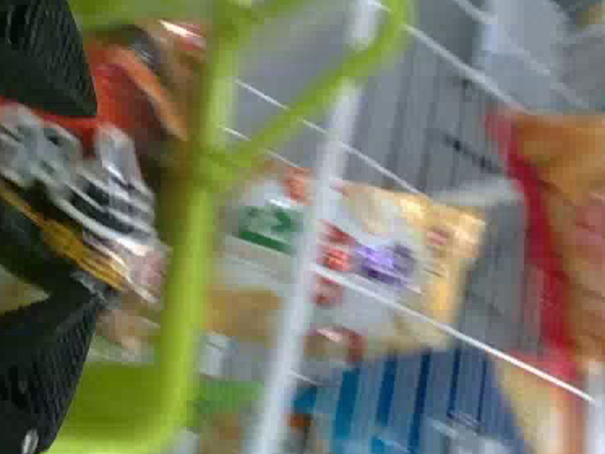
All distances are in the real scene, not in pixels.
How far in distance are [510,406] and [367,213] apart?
214 millimetres

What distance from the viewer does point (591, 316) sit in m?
0.378

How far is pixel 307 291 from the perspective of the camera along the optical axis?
0.980 ft

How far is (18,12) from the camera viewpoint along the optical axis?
0.457ft

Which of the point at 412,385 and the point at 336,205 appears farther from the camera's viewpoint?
the point at 336,205

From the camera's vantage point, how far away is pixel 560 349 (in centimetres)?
39.7

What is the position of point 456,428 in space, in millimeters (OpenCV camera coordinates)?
(100, 131, 416)

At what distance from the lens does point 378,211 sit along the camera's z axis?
56.8cm

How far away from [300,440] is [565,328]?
0.204 m

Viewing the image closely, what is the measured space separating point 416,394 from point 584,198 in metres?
0.171

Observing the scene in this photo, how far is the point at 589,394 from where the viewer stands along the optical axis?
42.0 cm

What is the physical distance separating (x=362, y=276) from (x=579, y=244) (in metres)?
0.203

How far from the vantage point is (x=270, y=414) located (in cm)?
27.7

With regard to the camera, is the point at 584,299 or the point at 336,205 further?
the point at 336,205

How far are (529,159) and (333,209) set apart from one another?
19.9cm

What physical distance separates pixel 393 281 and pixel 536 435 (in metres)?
0.179

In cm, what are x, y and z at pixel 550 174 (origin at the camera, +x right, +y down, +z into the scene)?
(15.4, -3.3, 39.1)

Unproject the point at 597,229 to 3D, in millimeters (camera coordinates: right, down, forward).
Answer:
(174, 1, 371)

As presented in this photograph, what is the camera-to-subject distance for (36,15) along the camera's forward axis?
14.2 cm

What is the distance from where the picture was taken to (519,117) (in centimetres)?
41.4
